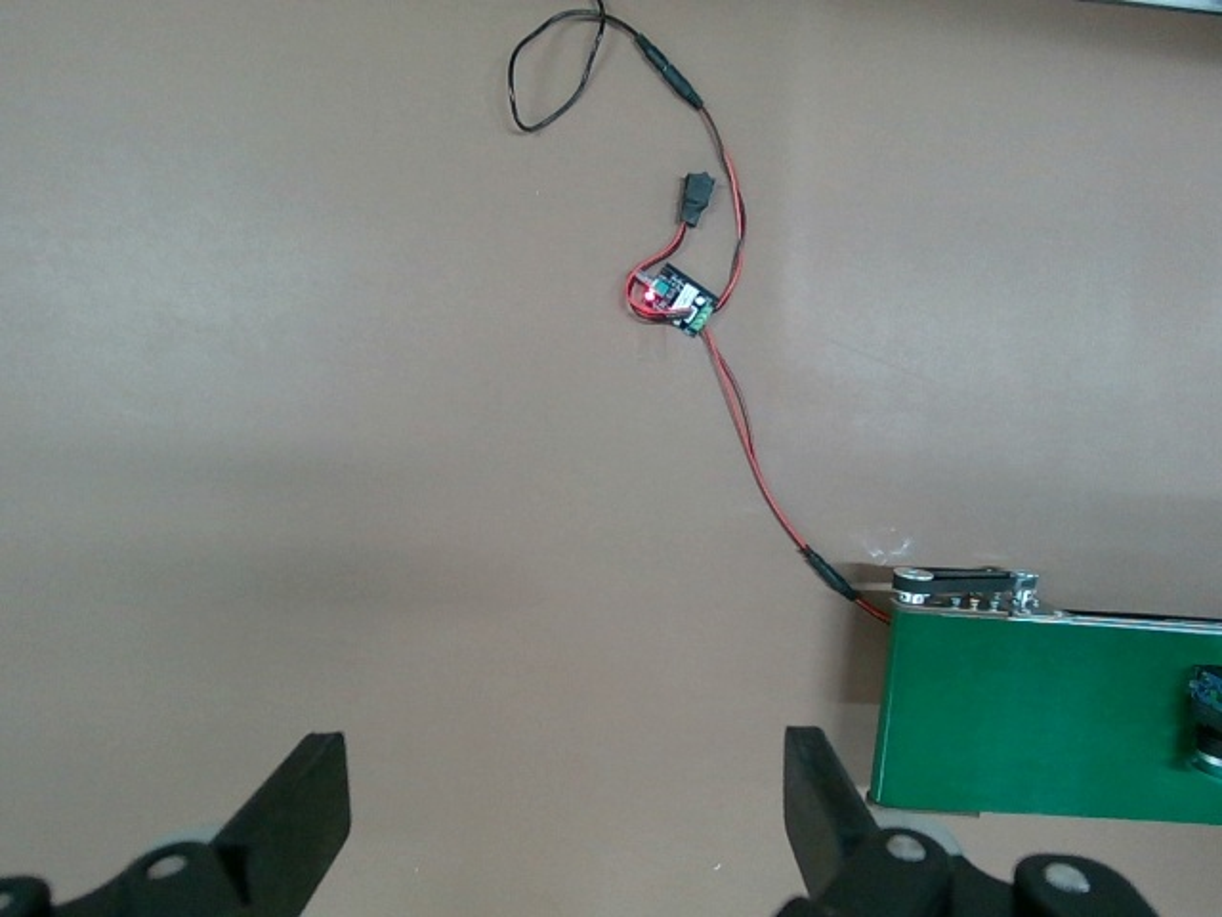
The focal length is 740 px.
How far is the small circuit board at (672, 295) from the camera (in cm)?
54.7
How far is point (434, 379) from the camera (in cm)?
56.4
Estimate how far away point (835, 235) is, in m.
0.562
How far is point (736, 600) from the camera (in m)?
0.594
